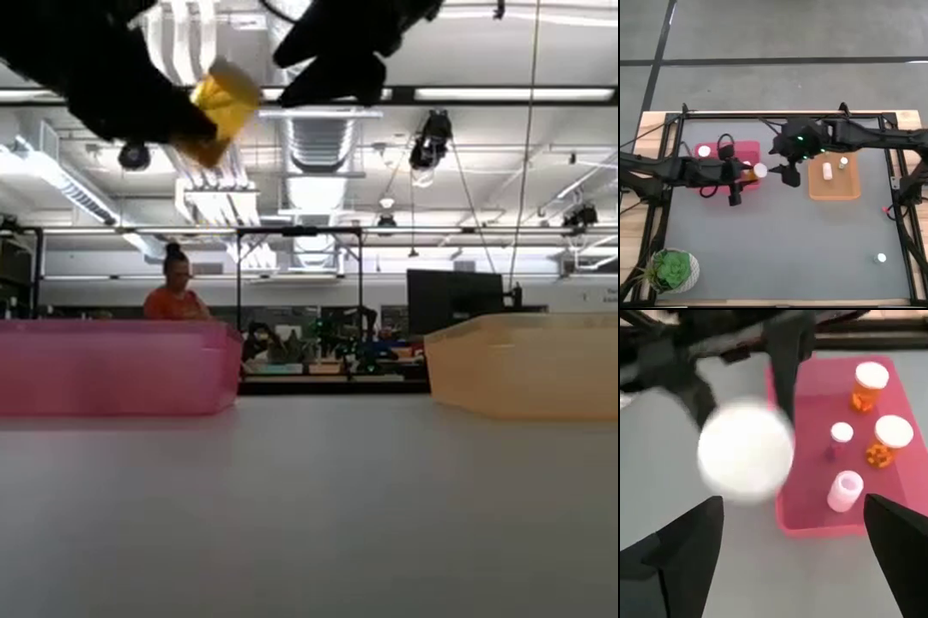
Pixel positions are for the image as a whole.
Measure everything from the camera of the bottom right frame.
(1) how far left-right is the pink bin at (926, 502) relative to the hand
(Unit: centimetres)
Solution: right by 16.7
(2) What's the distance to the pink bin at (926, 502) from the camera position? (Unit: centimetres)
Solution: 32.4
